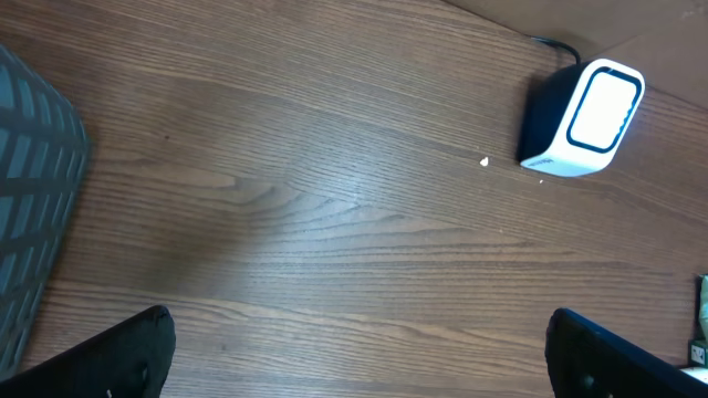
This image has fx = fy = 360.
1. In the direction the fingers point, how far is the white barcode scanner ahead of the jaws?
31.9 centimeters
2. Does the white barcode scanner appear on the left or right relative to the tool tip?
right
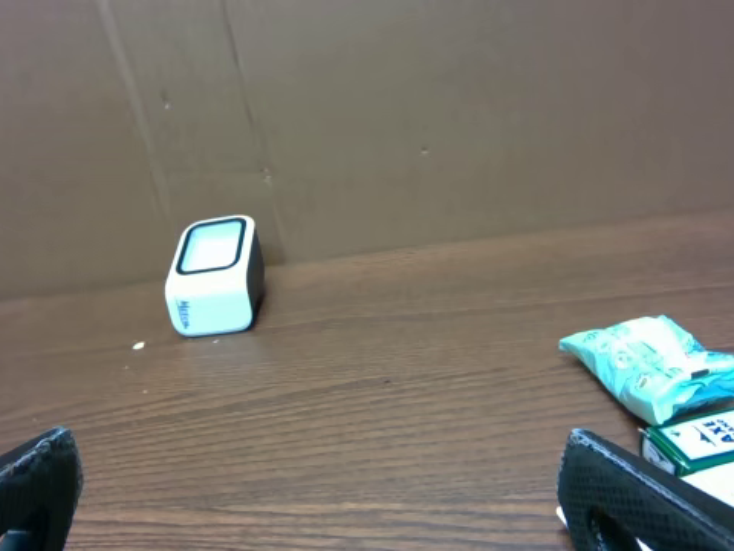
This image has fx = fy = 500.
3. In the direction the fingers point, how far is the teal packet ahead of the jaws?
17.7 centimeters
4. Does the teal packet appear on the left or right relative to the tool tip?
right
